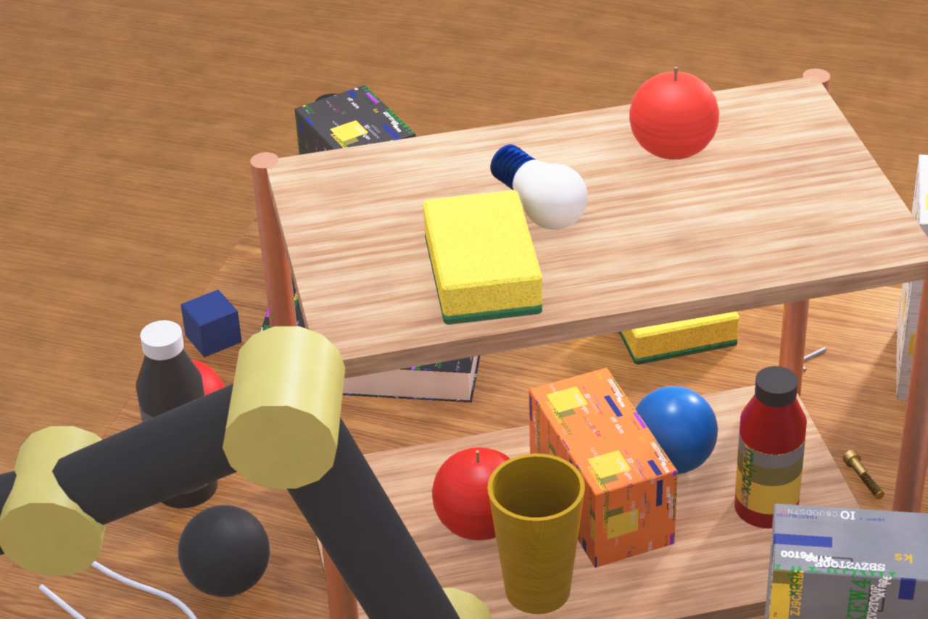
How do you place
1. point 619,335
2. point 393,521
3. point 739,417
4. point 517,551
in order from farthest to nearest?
1. point 619,335
2. point 739,417
3. point 517,551
4. point 393,521

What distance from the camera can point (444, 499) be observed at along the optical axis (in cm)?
146.3

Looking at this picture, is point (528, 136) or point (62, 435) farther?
point (528, 136)

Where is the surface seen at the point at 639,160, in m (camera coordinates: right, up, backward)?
(0.119, 0.101, -1.370)

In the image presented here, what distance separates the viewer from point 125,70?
11.801 feet

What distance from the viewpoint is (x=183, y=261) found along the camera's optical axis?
314.9 cm

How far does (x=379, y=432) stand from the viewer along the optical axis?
161.3 centimetres

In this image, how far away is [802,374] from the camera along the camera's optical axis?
1.651m

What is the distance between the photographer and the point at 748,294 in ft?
4.120

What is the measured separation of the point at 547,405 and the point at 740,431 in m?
0.144

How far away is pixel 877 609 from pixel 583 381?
369mm

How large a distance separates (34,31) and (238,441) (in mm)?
2755

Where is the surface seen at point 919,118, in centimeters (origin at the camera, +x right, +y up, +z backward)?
(76.6, 32.1, -339.1)

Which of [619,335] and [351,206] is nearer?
[351,206]

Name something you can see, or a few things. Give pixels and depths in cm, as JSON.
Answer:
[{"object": "box", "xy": [607, 464], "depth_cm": 144.5}, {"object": "sponge", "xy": [482, 257], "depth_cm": 124.1}]

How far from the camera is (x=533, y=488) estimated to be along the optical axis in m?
1.428

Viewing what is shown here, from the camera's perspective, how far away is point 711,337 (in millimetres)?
1668

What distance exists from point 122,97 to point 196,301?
190.5cm
